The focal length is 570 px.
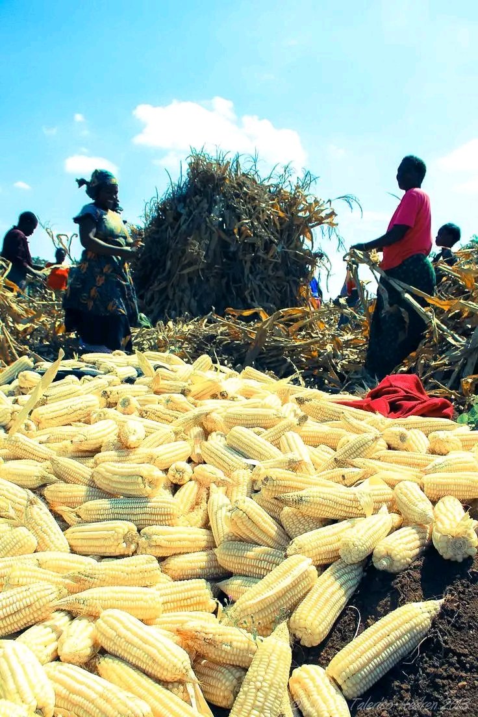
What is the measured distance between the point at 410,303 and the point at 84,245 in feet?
12.8

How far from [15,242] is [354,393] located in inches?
244

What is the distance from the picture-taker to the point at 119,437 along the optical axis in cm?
331

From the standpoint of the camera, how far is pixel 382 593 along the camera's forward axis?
2.31 metres

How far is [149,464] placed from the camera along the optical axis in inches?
123

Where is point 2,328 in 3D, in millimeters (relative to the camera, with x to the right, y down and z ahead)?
(-2981, -381, 7230)

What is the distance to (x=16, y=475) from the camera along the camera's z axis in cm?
321

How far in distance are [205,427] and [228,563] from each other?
1.36 metres

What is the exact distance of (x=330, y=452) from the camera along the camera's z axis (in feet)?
11.4

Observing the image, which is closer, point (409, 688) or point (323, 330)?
point (409, 688)

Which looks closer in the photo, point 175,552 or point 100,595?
point 100,595

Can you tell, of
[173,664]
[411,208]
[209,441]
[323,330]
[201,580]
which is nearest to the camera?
[173,664]

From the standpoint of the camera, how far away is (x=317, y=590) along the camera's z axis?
7.34 feet

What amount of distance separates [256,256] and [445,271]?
3784mm

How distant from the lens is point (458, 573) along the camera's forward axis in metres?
2.37

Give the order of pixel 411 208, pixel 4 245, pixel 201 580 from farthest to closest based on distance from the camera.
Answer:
pixel 4 245
pixel 411 208
pixel 201 580

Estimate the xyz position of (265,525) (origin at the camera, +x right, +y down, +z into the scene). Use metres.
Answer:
(0.12, 0.75, 2.58)

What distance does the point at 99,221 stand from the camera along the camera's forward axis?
695cm

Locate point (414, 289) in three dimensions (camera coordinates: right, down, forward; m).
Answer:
(1.96, -0.77, 6.40)

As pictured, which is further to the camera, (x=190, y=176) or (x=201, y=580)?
(x=190, y=176)

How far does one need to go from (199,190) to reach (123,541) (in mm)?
8947

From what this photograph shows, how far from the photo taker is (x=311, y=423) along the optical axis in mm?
3844

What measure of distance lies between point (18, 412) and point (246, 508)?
221 centimetres
